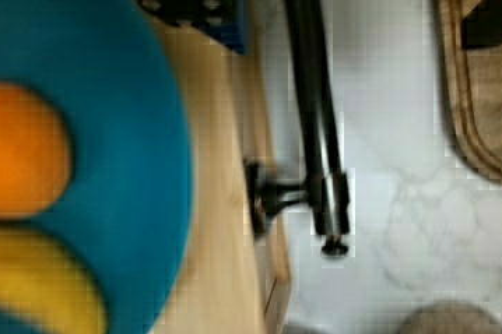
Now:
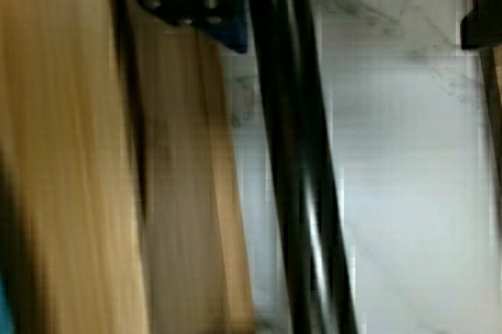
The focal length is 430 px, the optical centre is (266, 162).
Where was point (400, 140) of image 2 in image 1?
[372, 40]
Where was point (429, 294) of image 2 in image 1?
[391, 144]
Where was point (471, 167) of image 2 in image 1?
[420, 57]
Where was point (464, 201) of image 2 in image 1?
[415, 81]
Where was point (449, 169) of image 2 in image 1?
[405, 59]
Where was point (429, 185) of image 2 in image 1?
[392, 71]
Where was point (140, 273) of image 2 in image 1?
[228, 94]
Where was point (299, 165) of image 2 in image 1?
[305, 46]
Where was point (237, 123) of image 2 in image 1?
[257, 34]
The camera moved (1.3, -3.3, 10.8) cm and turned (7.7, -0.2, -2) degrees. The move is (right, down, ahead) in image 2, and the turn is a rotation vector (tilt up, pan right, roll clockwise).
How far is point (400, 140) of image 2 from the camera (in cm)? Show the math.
Same point in image 1: (372, 40)
Lens distortion: small
Without the rotation = (372, 40) rotated by (-7.7, 0.2, 2) degrees = (374, 104)
Shift in y = 104 − 140 = -36 px
Pixels from centre = 104 − 162 = -58 px
Depth = (focal length × move down − pixels from centre × move ahead) / shift = (430 × (-3.3) − (-58) × 10.8) / (-36) = (-1419 − (-626.4)) / (-36) = -792.6 / (-36) = 22.0 cm
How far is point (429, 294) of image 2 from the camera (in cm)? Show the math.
Same point in image 1: (391, 144)
Lens distortion: small
Without the rotation = (391, 144) rotated by (-7.7, 0.2, 2) degrees = (393, 206)
Shift in y = 206 − 294 = -88 px
Pixels from centre = 206 − 162 = 44 px
Depth = (focal length × move down − pixels from centre × move ahead) / shift = (430 × (-3.3) − 44 × 10.8) / (-88) = (-1419 − 475.2) / (-88) = -1894.2 / (-88) = 21.5 cm
